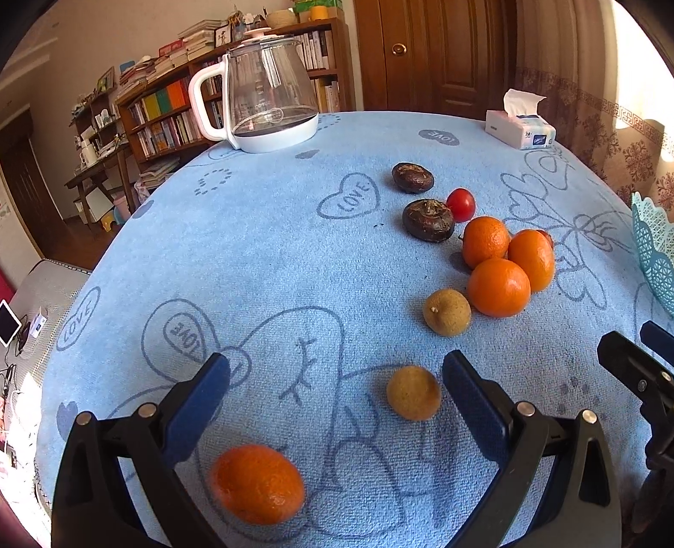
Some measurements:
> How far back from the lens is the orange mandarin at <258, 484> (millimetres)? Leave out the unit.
71
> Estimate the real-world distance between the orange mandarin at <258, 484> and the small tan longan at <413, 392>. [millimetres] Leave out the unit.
77
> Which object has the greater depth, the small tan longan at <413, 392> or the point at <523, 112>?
point at <523, 112>
